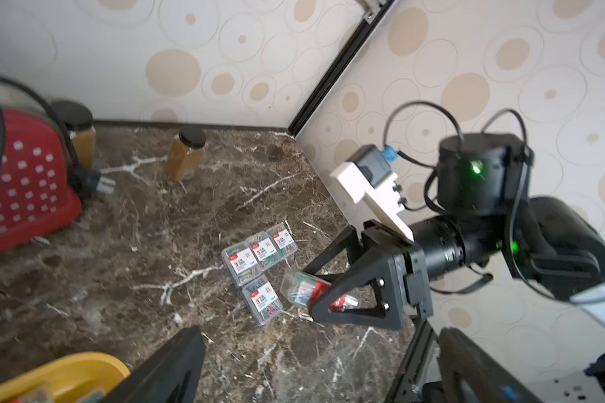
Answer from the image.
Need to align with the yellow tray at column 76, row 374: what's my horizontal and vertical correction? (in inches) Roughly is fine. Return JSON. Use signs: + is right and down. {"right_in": -10, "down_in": 7}
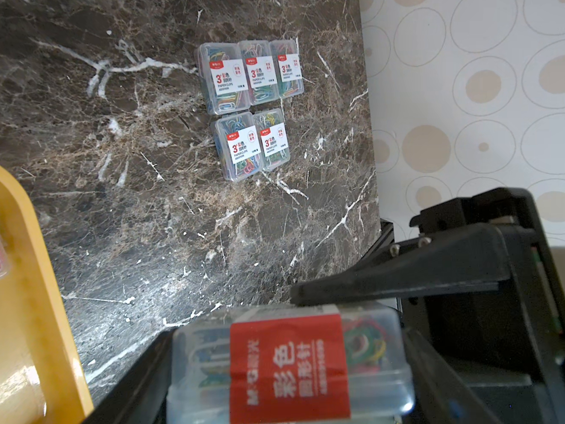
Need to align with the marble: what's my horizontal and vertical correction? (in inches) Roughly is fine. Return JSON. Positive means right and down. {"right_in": -7, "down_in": -3}
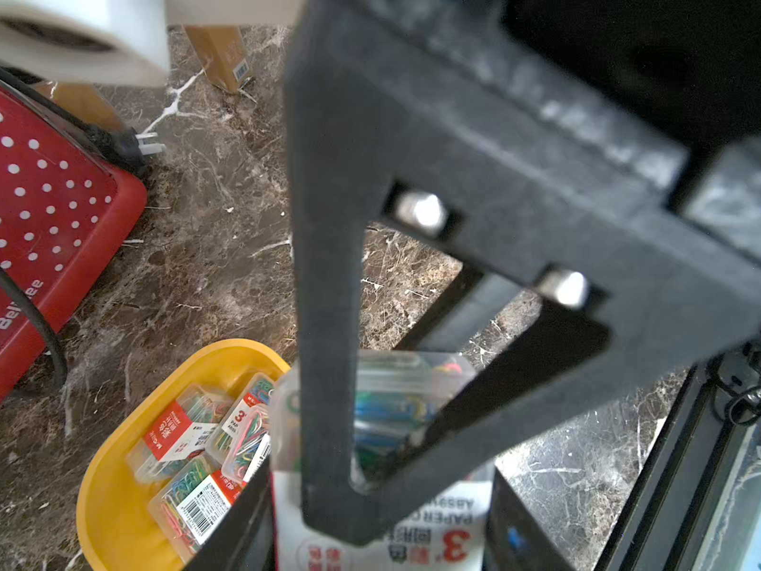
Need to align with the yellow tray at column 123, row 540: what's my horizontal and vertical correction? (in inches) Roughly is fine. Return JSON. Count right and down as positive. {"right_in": -7, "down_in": 6}
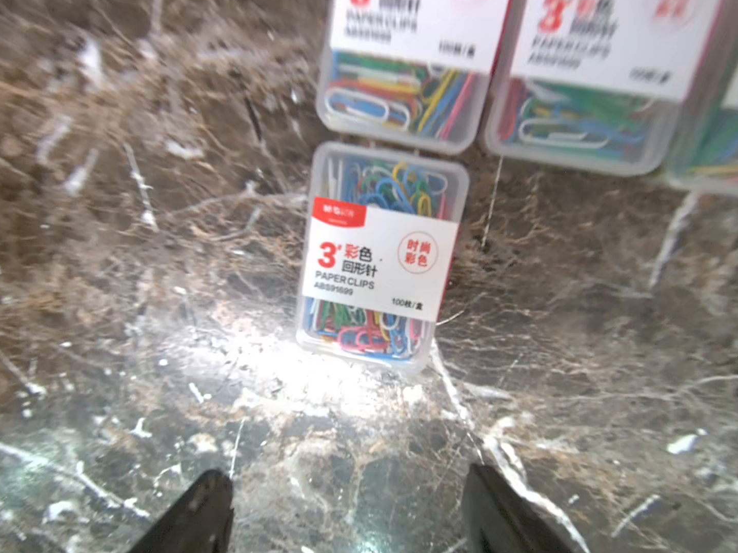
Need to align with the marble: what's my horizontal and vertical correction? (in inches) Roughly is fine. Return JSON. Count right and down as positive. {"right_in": -4, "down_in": -3}
